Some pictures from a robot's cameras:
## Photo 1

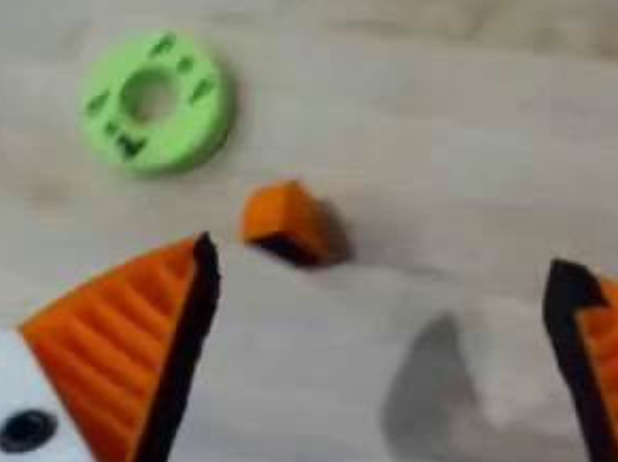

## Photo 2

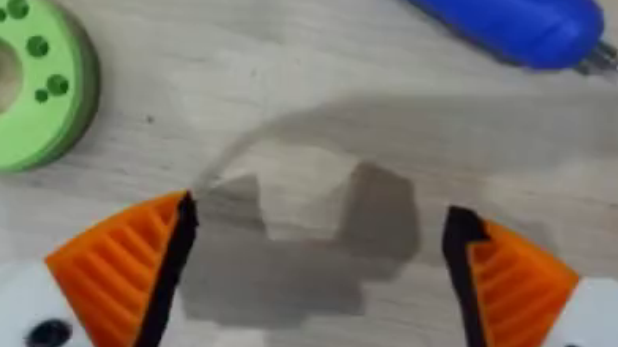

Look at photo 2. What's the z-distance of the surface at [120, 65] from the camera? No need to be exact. 274mm.
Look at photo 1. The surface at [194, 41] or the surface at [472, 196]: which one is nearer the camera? The surface at [472, 196].
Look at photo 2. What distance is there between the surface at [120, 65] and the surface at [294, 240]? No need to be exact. 117mm.
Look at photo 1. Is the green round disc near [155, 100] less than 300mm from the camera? No.
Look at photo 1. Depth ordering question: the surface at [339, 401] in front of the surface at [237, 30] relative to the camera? Yes.
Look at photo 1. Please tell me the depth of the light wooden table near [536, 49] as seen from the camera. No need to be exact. 416mm.
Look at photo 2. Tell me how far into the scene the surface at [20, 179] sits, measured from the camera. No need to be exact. 277mm.
